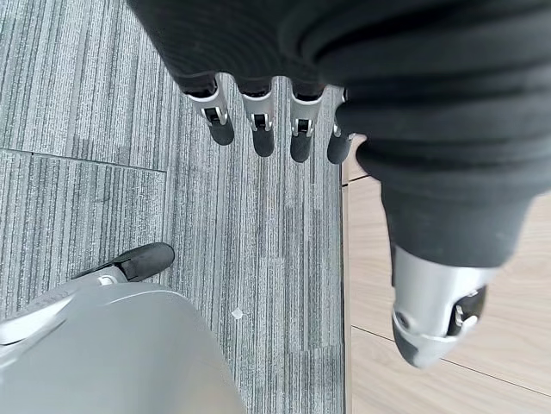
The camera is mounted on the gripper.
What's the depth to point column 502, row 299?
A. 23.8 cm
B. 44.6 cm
B.
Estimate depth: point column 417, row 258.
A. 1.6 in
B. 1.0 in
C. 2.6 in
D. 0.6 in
C.
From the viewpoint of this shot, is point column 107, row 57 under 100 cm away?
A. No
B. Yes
B.
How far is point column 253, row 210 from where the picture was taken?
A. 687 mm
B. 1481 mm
A.
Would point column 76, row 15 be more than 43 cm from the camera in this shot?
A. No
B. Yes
B.
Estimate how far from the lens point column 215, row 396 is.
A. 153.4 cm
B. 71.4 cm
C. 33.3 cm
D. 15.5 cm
D.
